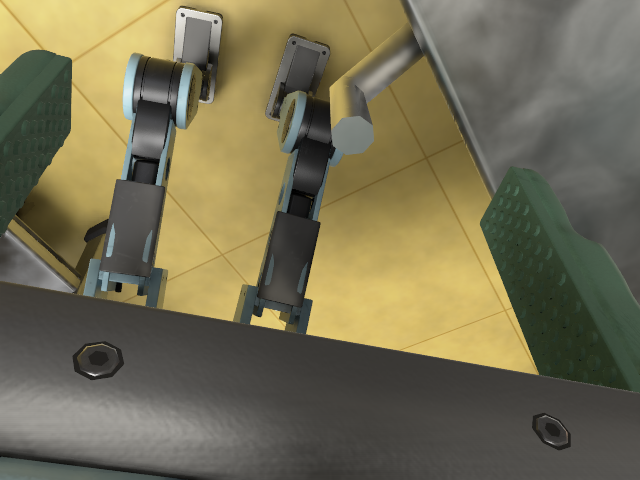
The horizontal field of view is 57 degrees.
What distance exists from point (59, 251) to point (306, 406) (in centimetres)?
165.9

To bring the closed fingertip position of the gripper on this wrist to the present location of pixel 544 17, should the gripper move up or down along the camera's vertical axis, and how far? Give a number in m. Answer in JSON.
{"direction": "up", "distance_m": 0.100}

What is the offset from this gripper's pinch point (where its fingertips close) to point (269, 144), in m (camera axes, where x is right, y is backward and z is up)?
(-0.113, -1.231, 0.202)

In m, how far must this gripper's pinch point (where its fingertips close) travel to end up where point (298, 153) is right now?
0.694

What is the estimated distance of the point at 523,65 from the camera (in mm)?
343

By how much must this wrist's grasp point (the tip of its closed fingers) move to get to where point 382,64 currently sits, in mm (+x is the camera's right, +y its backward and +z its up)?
(43, -195, 80)

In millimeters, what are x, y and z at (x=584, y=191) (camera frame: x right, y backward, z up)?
(180, -398, 33)

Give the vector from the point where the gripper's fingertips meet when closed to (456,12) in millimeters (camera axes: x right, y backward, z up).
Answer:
(81, -172, 102)

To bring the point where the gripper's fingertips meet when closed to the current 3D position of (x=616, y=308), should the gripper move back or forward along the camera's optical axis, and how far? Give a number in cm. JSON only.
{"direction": "back", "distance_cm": 3.7}

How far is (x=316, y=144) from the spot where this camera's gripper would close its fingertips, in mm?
701

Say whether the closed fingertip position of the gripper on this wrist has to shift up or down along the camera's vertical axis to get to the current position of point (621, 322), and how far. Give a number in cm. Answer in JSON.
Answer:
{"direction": "down", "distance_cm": 3.9}

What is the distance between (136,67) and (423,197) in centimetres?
86.9

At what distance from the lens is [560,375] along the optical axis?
4.58 inches

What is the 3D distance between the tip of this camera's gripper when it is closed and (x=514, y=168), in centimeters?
5.7

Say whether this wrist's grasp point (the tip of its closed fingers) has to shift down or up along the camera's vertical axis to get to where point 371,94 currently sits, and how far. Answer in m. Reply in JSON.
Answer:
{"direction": "up", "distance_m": 0.063}

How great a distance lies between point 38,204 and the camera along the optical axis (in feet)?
4.831

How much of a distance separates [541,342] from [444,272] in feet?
5.084

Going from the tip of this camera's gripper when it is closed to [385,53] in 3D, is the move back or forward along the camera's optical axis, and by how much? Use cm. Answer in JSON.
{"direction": "forward", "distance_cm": 19.5}

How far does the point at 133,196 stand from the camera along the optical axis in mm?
782

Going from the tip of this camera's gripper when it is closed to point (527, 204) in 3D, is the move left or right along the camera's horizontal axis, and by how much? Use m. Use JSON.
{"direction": "right", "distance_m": 0.056}
